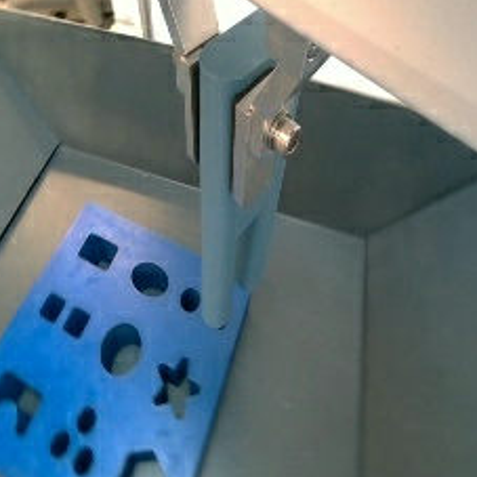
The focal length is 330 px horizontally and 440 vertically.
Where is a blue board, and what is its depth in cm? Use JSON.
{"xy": [80, 387], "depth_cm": 32.2}
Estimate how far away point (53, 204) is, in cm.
48.3
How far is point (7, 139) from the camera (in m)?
0.481
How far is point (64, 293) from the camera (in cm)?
36.7
